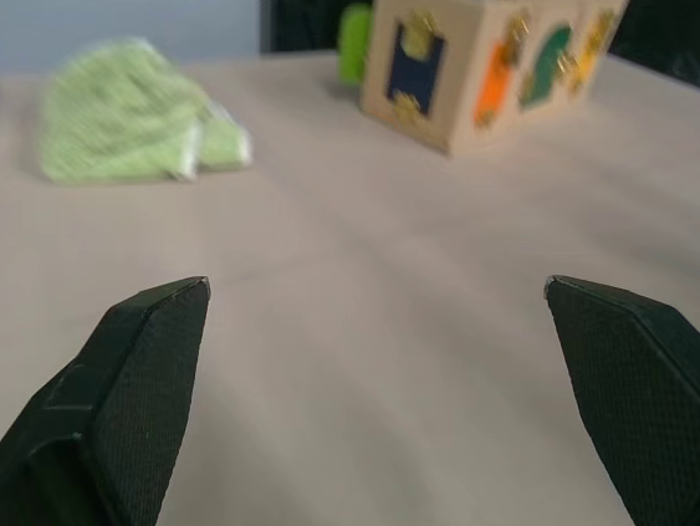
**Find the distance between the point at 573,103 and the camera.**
about 56.4cm

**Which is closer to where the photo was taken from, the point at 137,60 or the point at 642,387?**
the point at 642,387

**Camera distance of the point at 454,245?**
about 34.9cm

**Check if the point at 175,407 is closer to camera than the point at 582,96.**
yes

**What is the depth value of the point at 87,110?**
about 36.8cm

